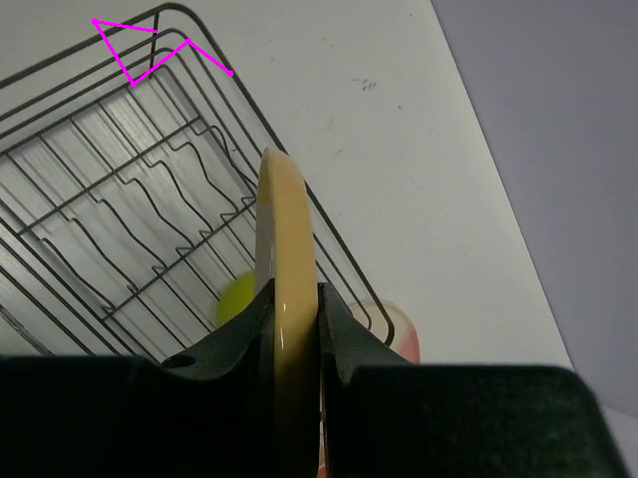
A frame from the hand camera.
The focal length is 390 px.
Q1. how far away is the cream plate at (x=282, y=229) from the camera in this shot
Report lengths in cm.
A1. 12.3 centimeters

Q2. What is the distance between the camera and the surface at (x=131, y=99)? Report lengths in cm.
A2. 40.3 centimeters

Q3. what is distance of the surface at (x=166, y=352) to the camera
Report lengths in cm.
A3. 44.4 centimeters

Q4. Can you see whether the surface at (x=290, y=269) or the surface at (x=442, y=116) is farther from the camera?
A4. The surface at (x=442, y=116)

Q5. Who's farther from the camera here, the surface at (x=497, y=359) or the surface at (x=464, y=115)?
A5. The surface at (x=497, y=359)

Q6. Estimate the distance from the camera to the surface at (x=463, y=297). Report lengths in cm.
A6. 67.8 centimeters

